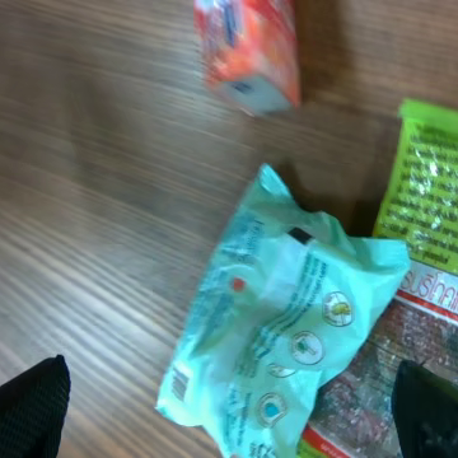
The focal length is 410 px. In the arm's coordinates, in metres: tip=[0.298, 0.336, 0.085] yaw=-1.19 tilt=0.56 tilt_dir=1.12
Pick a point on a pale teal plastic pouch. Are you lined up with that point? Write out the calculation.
Pale teal plastic pouch: pixel (300, 281)
Going straight down, the gripper lands at: (296, 318)
Gap right in the picture ≈ 0.001 m
Gap up in the picture ≈ 0.014 m
Picture right, in the arm's axes = (cos(yaw), sin(yaw)) = (cos(-1.19), sin(-1.19)) = (0.372, -0.928)
Picture up, in the arm's axes = (-sin(yaw), cos(yaw)) = (0.928, 0.372)
Move = gap right × picture right + gap up × picture up = 0.001 × (0.372, -0.928) + 0.014 × (0.928, 0.372) = (0.013, 0.004) m
Target = tip + move = (0.298, 0.336) + (0.013, 0.004) = (0.311, 0.340) m
Length of the move = √(0.013² + 0.004²) = 0.014 m
Lined up (within 0.02 m)? 0.014 < 0.02, so yes
